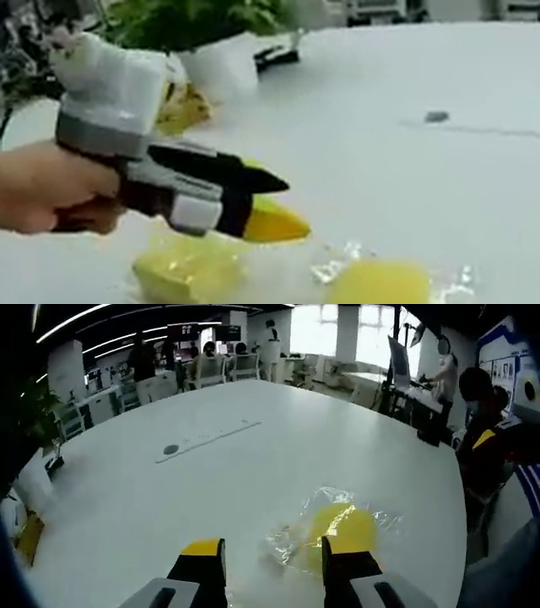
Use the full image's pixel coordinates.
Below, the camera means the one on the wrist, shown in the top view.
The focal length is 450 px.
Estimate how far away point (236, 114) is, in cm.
83.2
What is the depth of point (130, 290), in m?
0.442
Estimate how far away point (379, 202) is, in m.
0.457
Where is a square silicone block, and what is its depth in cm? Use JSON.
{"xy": [188, 275], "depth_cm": 37.2}
